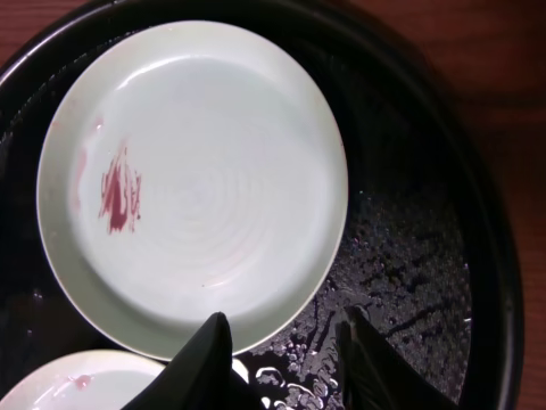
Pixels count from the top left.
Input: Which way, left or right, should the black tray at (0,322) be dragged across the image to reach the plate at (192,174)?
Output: right
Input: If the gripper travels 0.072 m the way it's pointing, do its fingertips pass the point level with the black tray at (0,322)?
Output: no
